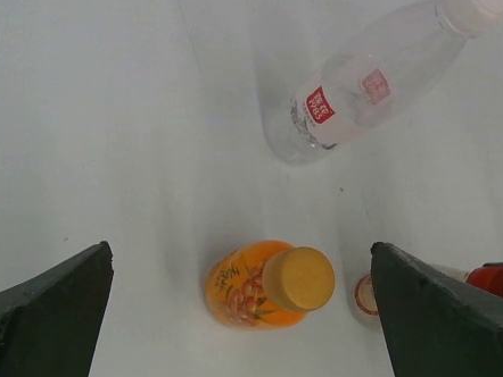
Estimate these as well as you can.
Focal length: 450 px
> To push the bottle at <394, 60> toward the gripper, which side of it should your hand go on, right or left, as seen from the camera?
Right
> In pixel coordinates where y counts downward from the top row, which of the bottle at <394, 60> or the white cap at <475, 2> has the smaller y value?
The white cap
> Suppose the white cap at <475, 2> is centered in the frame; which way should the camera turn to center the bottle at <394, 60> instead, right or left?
Left
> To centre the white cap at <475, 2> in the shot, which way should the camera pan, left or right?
Right
